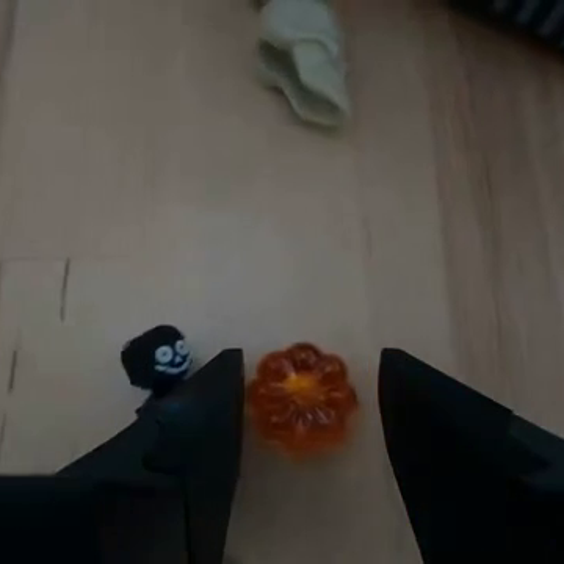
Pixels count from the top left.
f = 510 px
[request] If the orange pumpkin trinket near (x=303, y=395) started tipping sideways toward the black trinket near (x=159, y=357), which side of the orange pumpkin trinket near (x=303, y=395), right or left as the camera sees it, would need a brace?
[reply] left
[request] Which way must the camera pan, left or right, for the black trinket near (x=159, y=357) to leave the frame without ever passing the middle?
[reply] right
